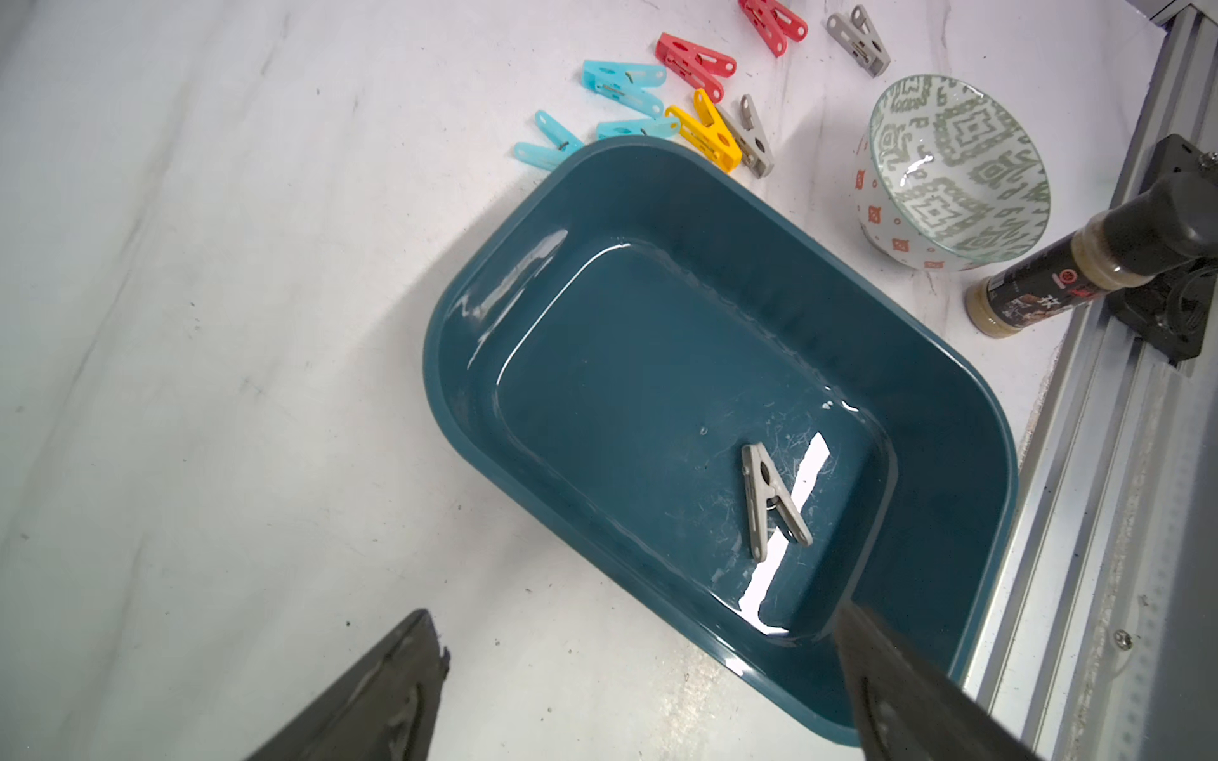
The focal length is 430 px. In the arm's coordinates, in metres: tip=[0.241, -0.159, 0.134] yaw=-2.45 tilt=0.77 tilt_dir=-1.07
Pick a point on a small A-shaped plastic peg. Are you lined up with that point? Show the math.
Small A-shaped plastic peg: pixel (767, 501)
Spot straight below the gripper: (578, 563)
Gap right in the image ≈ 0.098 m
Gap up in the image ≈ 0.027 m
Image right, in the arm's axes = (cos(yaw), sin(yaw)) = (cos(-2.45), sin(-2.45)) = (-0.770, -0.638)
Image up, in the arm's axes = (-sin(yaw), cos(yaw)) = (0.638, -0.770)
Move = gap right · image right + gap up · image up = 0.098 · (-0.770, -0.638) + 0.027 · (0.638, -0.770) = (-0.058, -0.083) m
Target = tip + move = (0.241, -0.159) + (-0.058, -0.083) = (0.183, -0.242) m
Distance to move = √((-0.058)² + (-0.083)²) = 0.101 m
Lined up (within 0.02 m)? 0.101 ≥ 0.02, so no
